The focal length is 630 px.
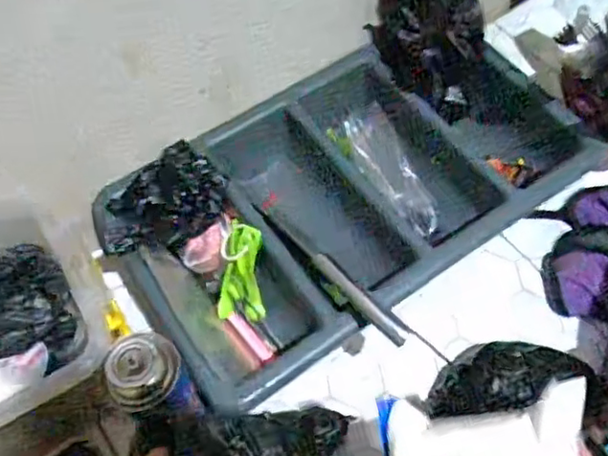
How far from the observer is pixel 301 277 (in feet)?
2.150

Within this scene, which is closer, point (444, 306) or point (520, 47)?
point (444, 306)

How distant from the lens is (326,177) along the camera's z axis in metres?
0.736

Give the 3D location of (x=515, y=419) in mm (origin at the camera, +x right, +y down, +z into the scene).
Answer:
(135, 122, 402)

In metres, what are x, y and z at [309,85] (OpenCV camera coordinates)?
(0.007, -0.172, 0.763)

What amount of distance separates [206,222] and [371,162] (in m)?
0.212

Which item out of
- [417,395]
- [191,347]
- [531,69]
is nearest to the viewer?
[191,347]

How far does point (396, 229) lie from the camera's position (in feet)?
2.216

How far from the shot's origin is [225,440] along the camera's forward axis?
0.588 metres

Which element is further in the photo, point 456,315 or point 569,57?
point 456,315

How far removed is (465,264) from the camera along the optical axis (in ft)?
2.454

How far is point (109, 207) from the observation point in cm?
68.0

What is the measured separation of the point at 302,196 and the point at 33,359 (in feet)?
1.149

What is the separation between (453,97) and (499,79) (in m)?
0.067

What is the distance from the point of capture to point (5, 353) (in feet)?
1.847

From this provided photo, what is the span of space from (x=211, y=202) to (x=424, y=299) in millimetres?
275

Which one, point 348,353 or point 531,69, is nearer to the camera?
point 348,353

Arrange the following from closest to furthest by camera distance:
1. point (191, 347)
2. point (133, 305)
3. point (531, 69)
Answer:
point (191, 347) < point (133, 305) < point (531, 69)

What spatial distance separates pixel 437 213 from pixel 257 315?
0.240 metres

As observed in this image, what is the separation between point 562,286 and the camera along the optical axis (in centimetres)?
70.3

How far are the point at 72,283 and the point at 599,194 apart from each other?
1.965 feet

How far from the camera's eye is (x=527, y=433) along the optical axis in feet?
1.275

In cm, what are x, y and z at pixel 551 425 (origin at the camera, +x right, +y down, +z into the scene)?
(15.4, 12.3, 39.1)
